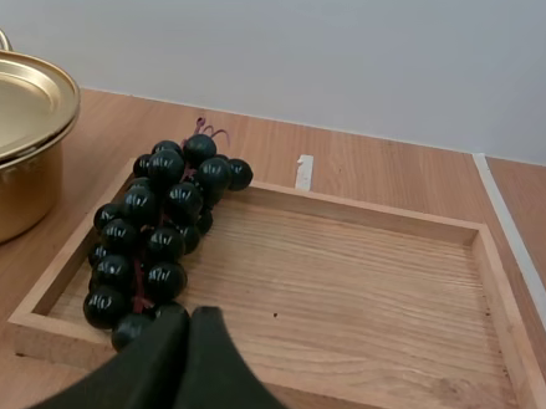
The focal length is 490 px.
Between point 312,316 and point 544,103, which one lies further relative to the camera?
point 544,103

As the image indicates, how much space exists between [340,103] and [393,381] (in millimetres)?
290

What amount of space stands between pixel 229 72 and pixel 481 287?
29.5 centimetres

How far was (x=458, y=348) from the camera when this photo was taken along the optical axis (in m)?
0.274

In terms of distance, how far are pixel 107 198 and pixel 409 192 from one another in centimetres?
24.5

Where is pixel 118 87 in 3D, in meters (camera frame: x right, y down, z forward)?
(-0.160, -0.122, 0.493)

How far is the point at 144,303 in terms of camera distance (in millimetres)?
239

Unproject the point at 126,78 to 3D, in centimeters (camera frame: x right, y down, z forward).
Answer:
(-15.0, -12.9, 48.6)

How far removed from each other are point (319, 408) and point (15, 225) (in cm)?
21.3

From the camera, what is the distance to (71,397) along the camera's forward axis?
0.068 m

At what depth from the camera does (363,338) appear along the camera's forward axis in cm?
27.1

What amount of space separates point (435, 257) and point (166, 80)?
0.309 m

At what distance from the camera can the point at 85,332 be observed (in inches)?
9.04

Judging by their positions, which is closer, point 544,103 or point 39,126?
point 39,126

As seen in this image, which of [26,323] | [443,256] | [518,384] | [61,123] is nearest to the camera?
[26,323]

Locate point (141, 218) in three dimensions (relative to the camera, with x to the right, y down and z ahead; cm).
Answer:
(-7.2, 0.7, 25.9)

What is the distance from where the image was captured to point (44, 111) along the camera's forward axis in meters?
0.308

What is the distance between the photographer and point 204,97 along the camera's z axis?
48.7 centimetres

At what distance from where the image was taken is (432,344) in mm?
273

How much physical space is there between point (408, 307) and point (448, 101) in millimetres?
241

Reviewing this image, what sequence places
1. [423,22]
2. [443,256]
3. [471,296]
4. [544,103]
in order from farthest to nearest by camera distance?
1. [544,103]
2. [423,22]
3. [443,256]
4. [471,296]

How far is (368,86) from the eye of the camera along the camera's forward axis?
0.457m

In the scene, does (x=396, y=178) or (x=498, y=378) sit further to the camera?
(x=396, y=178)
